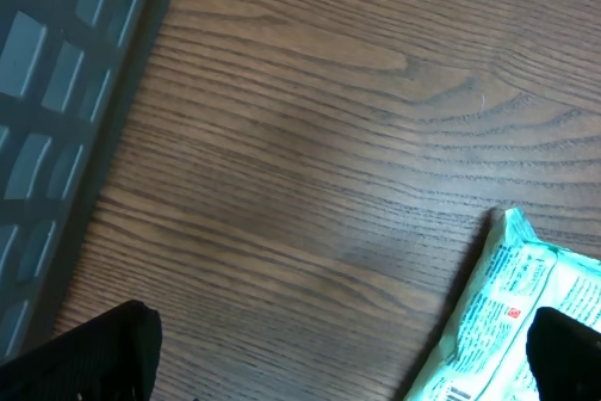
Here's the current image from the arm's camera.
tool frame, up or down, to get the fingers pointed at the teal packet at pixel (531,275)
Down.

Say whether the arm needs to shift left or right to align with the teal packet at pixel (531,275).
Right.

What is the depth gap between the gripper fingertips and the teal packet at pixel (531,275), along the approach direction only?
0.076 m.

